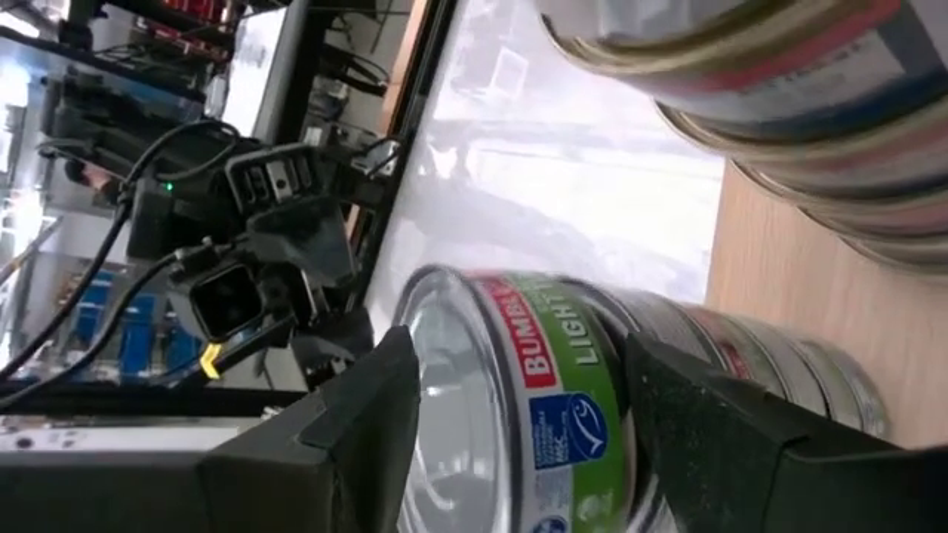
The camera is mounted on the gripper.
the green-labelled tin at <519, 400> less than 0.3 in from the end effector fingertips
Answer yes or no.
no
